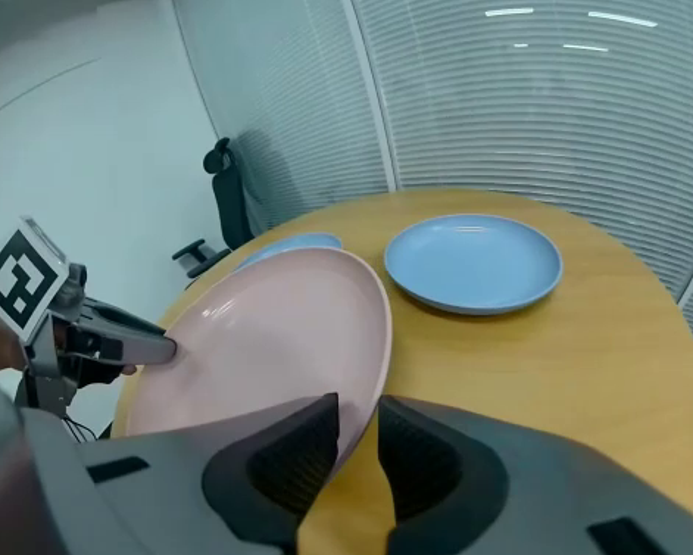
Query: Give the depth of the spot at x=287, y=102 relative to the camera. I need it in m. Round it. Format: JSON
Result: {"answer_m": 0.81}
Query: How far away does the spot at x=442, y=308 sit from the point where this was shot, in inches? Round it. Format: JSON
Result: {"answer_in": 9}
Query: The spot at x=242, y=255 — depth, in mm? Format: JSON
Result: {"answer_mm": 619}
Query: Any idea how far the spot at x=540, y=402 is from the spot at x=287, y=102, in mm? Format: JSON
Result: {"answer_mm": 1177}
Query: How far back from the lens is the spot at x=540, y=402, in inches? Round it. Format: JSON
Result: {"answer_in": 5}
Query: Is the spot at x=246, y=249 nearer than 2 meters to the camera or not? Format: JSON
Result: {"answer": true}
